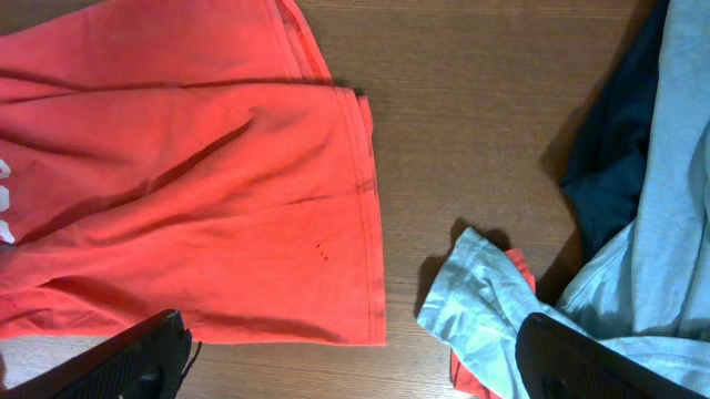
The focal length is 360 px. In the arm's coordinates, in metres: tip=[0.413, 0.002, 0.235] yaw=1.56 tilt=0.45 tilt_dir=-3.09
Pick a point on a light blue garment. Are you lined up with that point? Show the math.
Light blue garment: pixel (500, 289)
Where the gripper would land: (361, 240)
Gap right in the picture ~ 0.117 m
Gap up in the picture ~ -0.038 m
Picture right, in the arm's axes = (cos(yaw), sin(yaw)) = (cos(1.56), sin(1.56)) = (0.011, 1.000)
Picture up, in the arm's axes = (-sin(yaw), cos(yaw)) = (-1.000, 0.011)
Move = gap right * picture right + gap up * picture up = 0.117 * (0.011, 1.000) + (-0.038) * (-1.000, 0.011) = (0.039, 0.117) m
Target = tip + move = (0.413, 0.002) + (0.039, 0.117) = (0.452, 0.119) m
Length of the move = sqrt(0.039**2 + 0.117**2) = 0.123 m
Lined up (within 0.02 m)? 0.123 >= 0.02, so no
